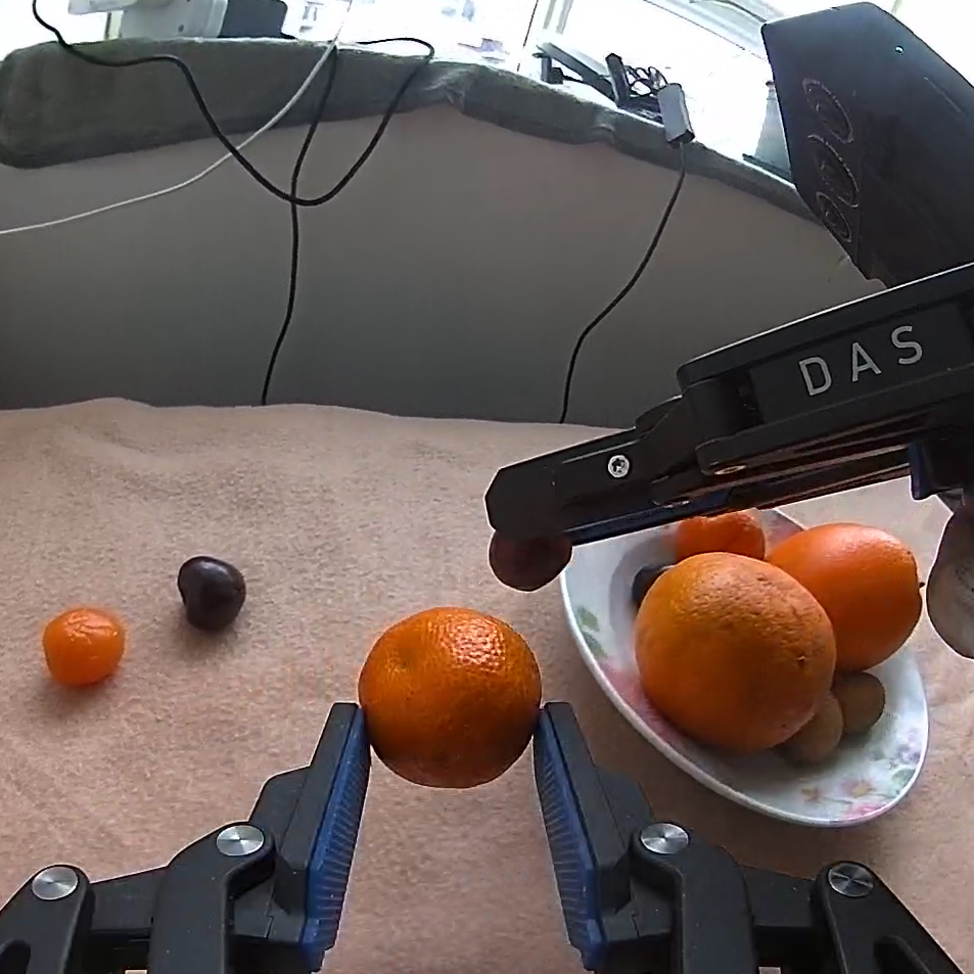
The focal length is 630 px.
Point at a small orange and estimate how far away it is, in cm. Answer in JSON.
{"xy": [450, 689], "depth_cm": 11.0}
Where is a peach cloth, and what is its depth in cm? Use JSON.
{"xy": [41, 513], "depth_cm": 22.1}
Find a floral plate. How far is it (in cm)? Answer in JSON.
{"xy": [875, 767], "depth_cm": 19.3}
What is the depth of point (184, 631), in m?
0.204
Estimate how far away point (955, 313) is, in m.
0.066
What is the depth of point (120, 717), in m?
0.173
